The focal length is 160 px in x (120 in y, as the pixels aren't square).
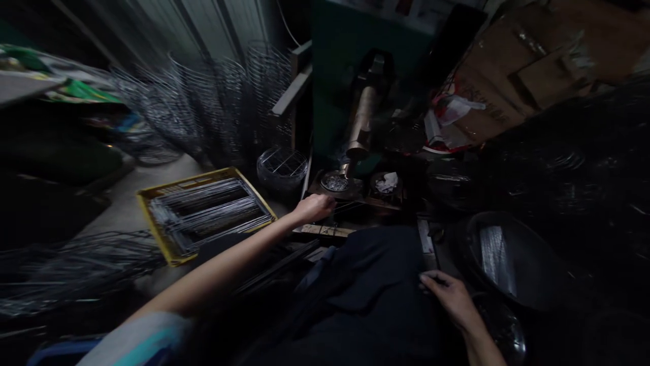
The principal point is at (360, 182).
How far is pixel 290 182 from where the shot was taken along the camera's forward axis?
0.824 m

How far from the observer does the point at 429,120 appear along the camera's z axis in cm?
42.9

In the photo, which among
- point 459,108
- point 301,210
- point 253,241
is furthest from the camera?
point 459,108

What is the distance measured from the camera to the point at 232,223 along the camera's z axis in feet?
2.978

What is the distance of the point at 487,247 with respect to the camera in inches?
26.19

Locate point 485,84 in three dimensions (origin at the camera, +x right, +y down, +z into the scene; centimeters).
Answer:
(62.0, -64.0, 78.6)

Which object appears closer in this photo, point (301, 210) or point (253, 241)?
point (253, 241)

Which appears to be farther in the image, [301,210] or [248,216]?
[248,216]

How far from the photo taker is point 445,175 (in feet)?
2.771

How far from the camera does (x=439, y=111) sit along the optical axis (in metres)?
0.565

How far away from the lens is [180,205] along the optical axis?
0.838m

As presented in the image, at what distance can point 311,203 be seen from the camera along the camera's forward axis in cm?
35.7

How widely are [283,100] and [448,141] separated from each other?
2.448 feet

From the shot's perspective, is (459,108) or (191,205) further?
(191,205)

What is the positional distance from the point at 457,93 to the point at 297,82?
81.4 centimetres

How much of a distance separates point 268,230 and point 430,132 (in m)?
0.469

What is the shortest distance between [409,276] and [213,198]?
111.0 centimetres

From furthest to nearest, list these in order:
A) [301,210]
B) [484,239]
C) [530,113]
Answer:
[530,113]
[484,239]
[301,210]

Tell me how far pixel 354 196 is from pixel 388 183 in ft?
0.734

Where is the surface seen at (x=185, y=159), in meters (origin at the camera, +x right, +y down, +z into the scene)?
(-1.108, -0.196, 1.008)

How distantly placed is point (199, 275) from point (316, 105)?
621mm

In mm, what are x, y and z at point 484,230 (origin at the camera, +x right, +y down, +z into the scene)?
(552, 283, 708)

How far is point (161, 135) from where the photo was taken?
85.4cm
